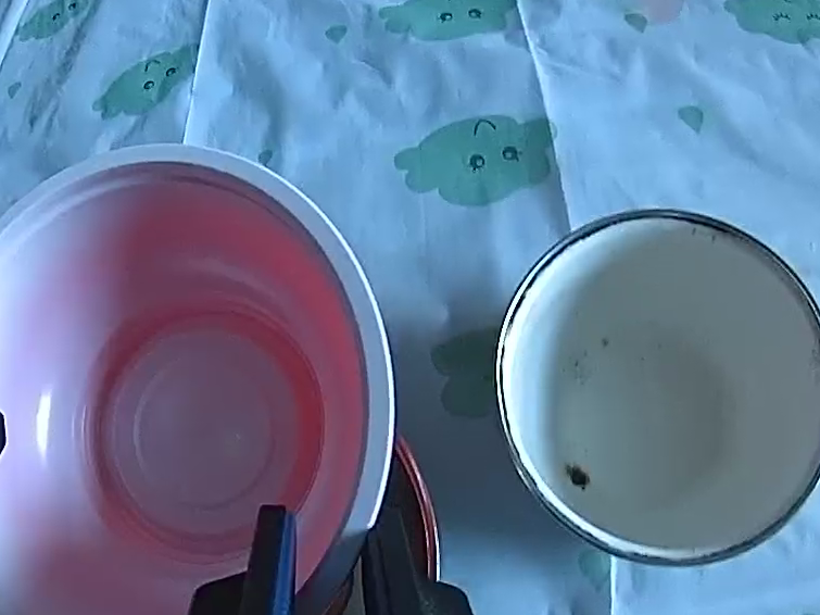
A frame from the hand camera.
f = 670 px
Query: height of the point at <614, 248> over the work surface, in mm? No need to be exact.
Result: 38 millimeters
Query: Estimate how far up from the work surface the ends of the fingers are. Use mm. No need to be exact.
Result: 96 millimeters
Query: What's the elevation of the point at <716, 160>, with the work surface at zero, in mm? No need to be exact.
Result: 0 millimeters
